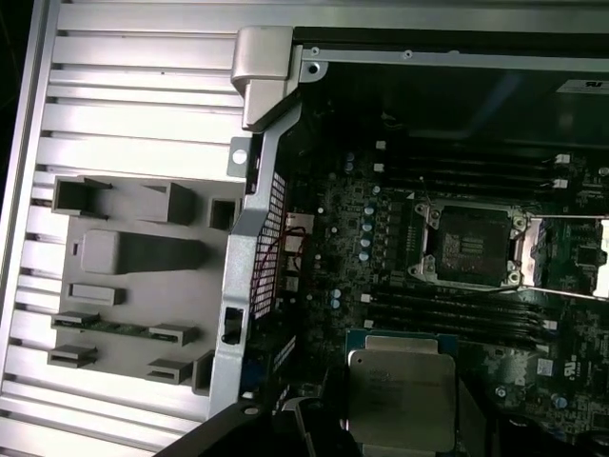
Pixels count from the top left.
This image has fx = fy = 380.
3D distance between the spot at pixel (308,219) and the spot at pixel (333,57) (cm) ... 13.6
3D distance between the spot at pixel (30,218) and the spot at pixel (340,16) (cm) ... 38.7
3D distance between the spot at pixel (579,108) and the spot at pixel (71,69) (cm) ... 47.7
the spot at pixel (308,219) range from camera (cm) ... 30.9
